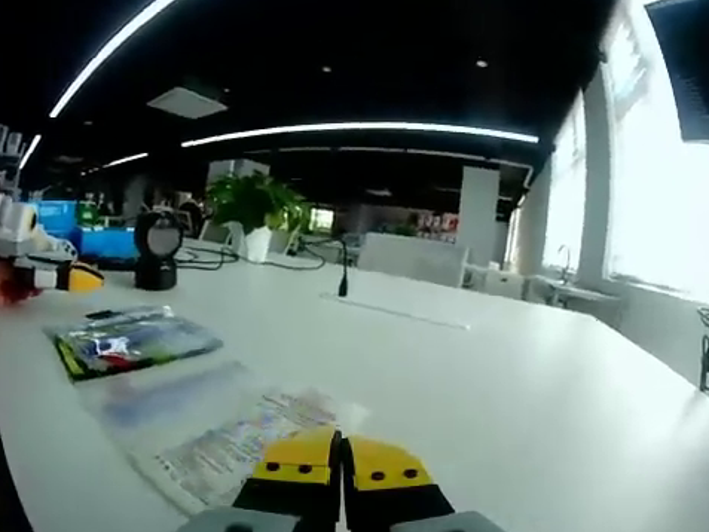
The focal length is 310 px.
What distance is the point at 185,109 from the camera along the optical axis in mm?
3645

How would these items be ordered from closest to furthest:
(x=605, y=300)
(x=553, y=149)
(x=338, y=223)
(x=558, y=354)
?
(x=558, y=354) < (x=605, y=300) < (x=553, y=149) < (x=338, y=223)

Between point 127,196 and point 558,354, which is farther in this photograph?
point 127,196

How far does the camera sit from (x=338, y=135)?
4.712 m

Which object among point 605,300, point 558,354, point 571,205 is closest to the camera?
point 558,354

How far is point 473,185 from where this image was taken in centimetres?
512.0

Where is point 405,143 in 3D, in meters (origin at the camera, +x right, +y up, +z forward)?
(0.790, 1.935, 4.661)

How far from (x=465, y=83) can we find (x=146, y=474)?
145.27 inches

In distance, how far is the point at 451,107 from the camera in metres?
3.417

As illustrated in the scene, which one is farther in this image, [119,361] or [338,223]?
[338,223]

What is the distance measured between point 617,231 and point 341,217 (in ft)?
14.257

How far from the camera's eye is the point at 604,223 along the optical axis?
5.525ft

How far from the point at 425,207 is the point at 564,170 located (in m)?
2.669

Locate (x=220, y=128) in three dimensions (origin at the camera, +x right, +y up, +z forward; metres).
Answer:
(-2.189, 2.291, 4.515)

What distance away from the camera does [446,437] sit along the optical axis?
192 millimetres

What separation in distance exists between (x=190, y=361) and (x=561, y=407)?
0.347m

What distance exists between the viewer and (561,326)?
1.982ft

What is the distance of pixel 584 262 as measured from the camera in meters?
1.959

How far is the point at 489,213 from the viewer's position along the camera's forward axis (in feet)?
16.832

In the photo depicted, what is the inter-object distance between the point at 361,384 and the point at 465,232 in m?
5.313

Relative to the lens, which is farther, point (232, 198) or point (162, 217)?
point (232, 198)

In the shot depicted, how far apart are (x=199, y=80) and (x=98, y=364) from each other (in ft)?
14.008

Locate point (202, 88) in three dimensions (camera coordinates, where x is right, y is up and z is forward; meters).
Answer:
(-1.941, 2.322, 3.259)
